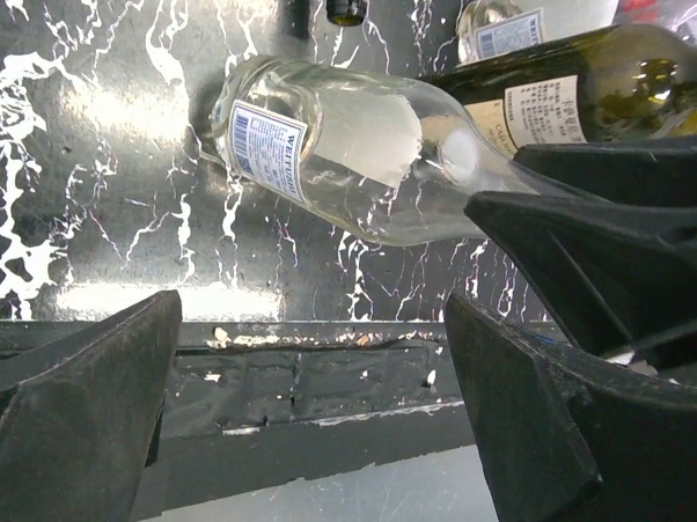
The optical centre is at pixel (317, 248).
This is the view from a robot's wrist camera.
**camera frame (x right, y down, z forward): where is the bottle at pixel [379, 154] relative to the fingertip point, in mm?**
30, -61, 59

**Estimate the camera-relative 3D coordinates of the label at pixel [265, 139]. Units: mm. Axes: x right, y down, z forward.**
-28, -58, 241

